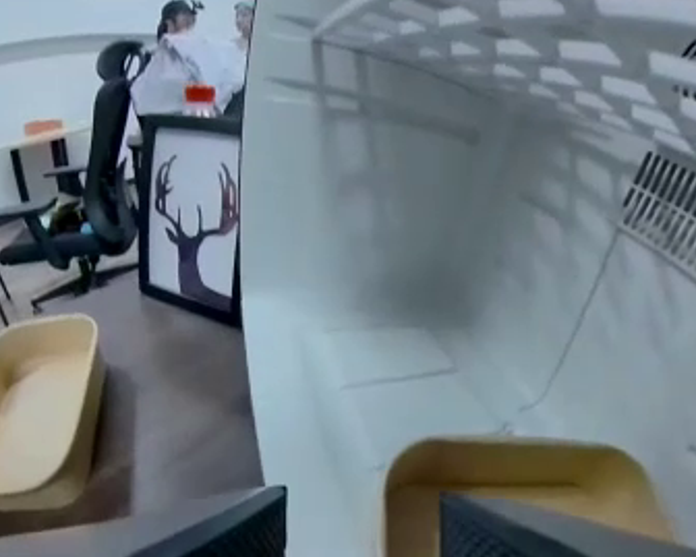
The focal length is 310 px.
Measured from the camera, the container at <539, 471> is 13 cm away.
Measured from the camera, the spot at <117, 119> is 104 cm away.
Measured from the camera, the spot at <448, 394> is 22 cm away.
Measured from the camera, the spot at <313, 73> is 20 cm away.
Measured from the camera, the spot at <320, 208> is 25 cm away.
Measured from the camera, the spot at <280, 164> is 23 cm away.
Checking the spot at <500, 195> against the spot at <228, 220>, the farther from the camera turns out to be the spot at <228, 220>.
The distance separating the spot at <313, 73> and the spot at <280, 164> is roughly 7 cm.
